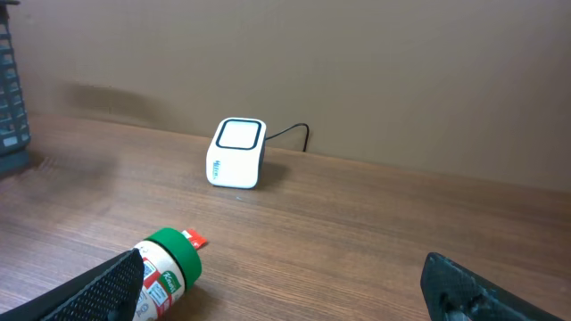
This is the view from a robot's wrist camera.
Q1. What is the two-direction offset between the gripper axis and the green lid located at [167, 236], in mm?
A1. 107 millimetres to the left; 103 millimetres down

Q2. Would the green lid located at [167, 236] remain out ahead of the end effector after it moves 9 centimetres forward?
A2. yes

